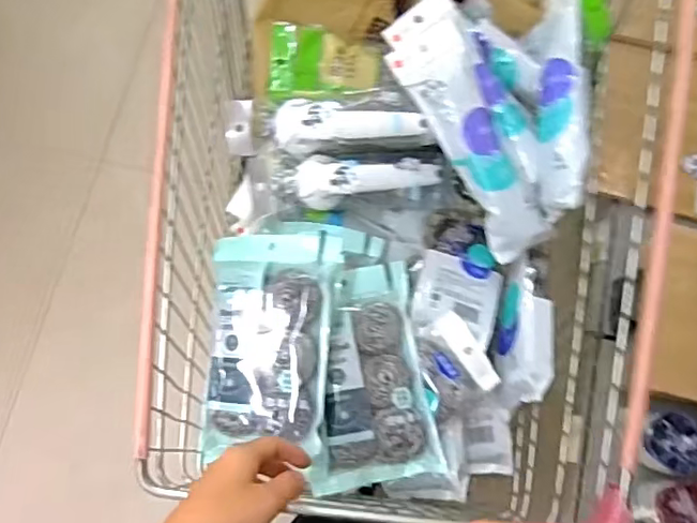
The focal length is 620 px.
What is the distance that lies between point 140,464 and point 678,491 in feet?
2.878

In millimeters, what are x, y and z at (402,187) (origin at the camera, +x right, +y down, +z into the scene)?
(67, -93, 782)

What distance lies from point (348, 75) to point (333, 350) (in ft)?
1.206

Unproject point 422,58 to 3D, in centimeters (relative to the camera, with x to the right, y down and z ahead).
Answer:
(8.7, -23.9, 73.3)

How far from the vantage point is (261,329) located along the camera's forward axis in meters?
0.686

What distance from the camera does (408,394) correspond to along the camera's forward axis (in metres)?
0.711

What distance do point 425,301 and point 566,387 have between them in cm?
19.5

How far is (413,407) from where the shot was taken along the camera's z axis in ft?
2.318

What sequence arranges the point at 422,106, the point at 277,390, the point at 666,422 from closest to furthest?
the point at 277,390
the point at 422,106
the point at 666,422

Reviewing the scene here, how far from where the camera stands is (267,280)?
2.253 ft

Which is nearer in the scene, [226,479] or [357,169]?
[226,479]

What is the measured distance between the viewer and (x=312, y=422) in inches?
25.65

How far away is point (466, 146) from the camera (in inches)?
28.58

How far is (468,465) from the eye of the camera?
756mm

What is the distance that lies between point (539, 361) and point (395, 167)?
0.943ft

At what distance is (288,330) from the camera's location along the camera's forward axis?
0.680 meters

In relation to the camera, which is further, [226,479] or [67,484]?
[67,484]

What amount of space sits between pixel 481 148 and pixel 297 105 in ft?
0.739

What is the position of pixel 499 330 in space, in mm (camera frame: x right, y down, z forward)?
(193, 88, 801)

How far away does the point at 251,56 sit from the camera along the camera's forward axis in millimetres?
907

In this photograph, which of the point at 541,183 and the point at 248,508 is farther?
the point at 541,183

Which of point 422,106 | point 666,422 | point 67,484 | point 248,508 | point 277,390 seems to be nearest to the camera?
point 248,508

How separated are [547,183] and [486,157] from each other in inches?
3.23
